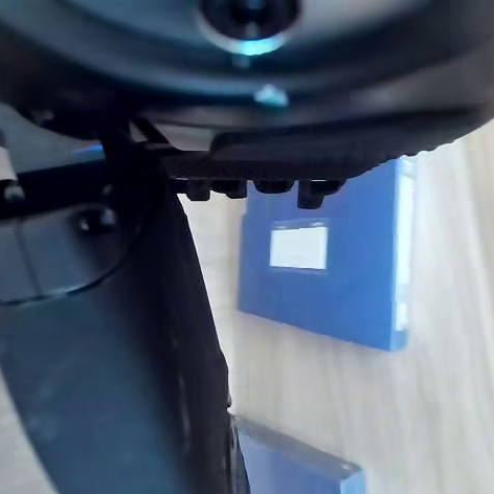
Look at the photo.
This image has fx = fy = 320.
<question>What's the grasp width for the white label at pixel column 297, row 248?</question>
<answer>approximately 4.0 cm</answer>
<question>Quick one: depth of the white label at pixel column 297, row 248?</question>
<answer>approximately 32.1 cm</answer>
